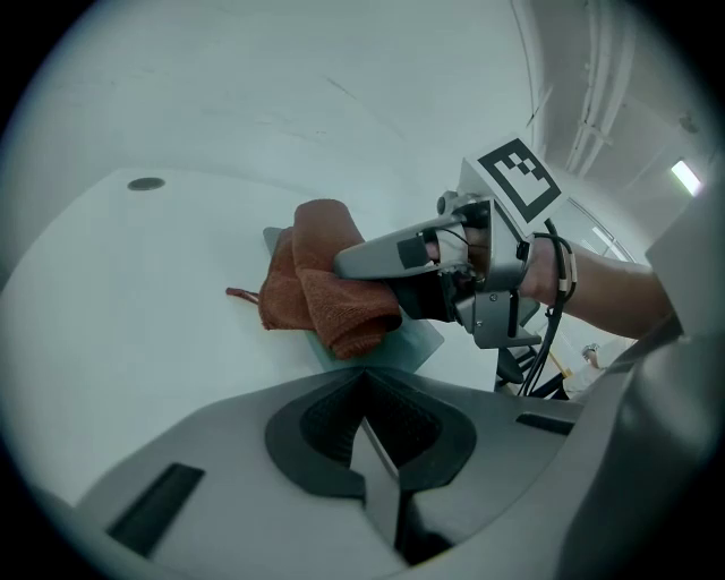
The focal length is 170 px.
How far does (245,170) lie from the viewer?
0.322 meters

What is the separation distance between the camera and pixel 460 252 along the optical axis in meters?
0.112

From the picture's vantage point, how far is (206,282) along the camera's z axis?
126 mm

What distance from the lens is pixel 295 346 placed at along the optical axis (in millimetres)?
138

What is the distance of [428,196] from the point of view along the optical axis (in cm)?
81.9

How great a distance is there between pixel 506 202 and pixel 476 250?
0.133 ft

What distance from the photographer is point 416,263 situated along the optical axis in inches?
4.60

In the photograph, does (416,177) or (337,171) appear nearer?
(337,171)

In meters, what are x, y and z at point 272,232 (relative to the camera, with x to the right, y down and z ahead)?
(-0.130, -0.079, 0.218)

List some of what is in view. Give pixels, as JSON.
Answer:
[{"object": "cloth", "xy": [323, 289]}]

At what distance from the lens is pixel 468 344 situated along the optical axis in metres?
0.295

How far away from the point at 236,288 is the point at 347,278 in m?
0.109

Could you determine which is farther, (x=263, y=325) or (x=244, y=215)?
(x=244, y=215)

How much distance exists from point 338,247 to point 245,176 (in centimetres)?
41.2

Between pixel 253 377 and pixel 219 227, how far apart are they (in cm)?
20.3

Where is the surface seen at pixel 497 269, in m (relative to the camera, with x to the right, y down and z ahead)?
(0.085, -0.013, 0.093)

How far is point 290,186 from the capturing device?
42.4cm

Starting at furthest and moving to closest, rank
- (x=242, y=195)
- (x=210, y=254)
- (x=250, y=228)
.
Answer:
1. (x=242, y=195)
2. (x=250, y=228)
3. (x=210, y=254)
